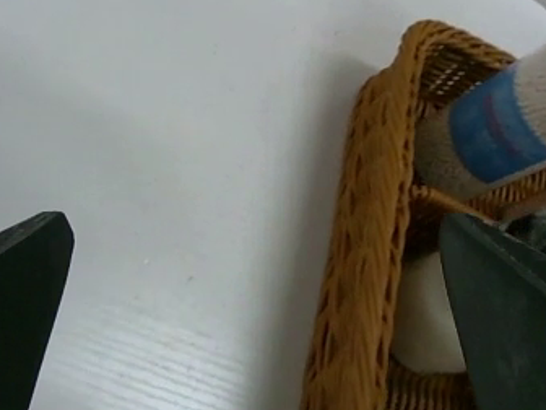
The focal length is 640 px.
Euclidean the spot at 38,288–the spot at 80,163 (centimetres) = 17.6
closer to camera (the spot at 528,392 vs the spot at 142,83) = spot at 528,392
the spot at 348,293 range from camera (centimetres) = 31.0
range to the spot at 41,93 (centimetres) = 30.3
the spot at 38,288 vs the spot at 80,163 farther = spot at 80,163
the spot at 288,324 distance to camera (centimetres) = 32.4
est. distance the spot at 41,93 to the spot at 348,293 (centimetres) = 17.7
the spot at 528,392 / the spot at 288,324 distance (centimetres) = 22.8
